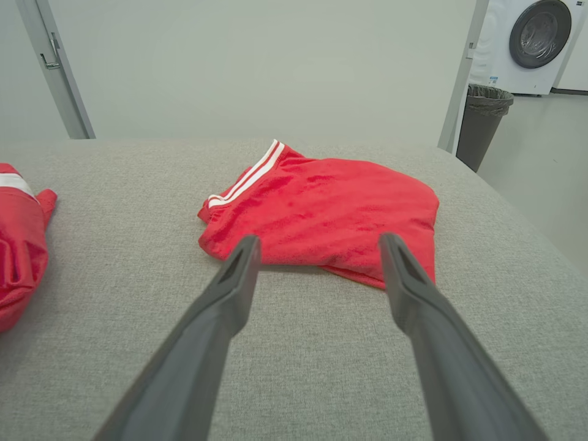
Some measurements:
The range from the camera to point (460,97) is 71.5 centimeters.
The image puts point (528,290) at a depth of 24.4 centimeters.
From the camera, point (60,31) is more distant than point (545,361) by 46.9 centimeters.
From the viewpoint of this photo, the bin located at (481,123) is 117.9 centimeters away.
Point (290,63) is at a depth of 68.8 centimeters.
